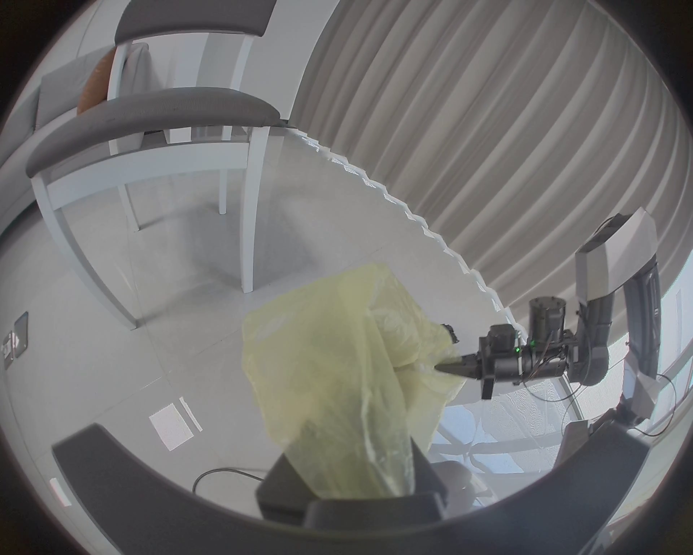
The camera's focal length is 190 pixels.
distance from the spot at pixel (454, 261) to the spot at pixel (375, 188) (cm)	81.9
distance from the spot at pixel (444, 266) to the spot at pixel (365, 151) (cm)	107.9
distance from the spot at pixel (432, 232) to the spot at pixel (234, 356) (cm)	134.9
